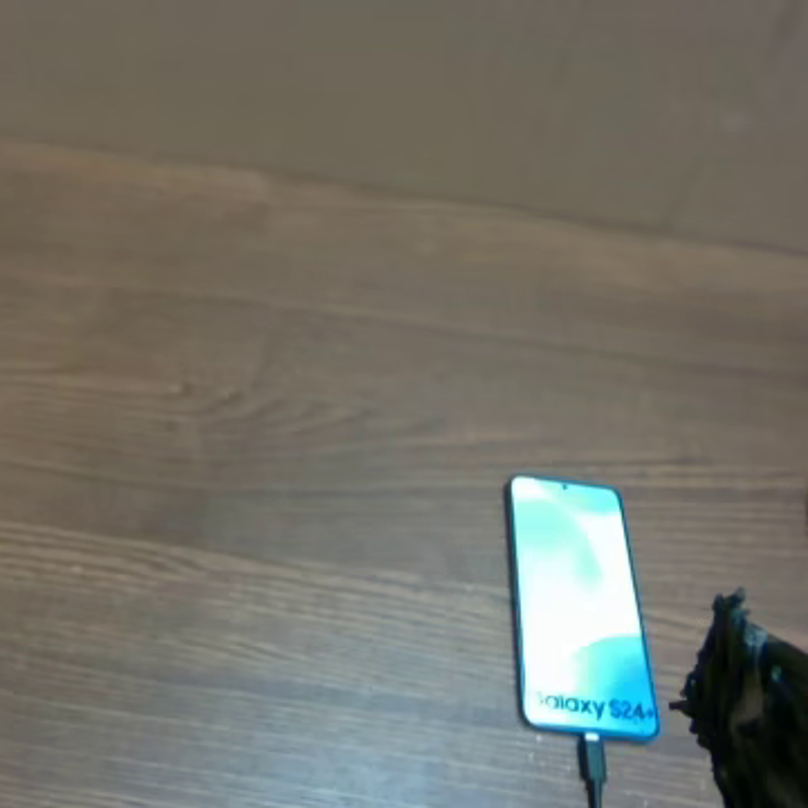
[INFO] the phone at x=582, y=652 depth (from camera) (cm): 42
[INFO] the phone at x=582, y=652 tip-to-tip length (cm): 15
